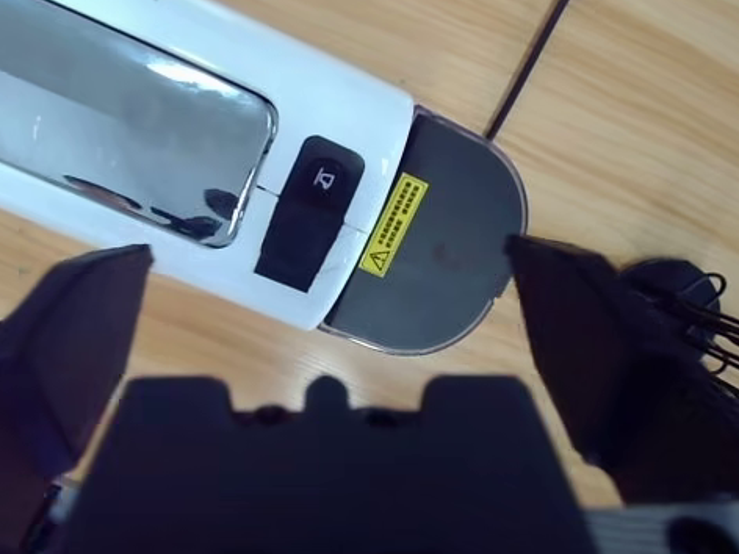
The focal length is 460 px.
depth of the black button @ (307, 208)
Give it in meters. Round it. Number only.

0.14

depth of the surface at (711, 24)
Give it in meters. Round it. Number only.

0.36

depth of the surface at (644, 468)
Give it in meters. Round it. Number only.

0.08

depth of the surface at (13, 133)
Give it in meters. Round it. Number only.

0.13

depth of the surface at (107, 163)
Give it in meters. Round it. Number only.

0.13

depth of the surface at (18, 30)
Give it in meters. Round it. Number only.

0.12

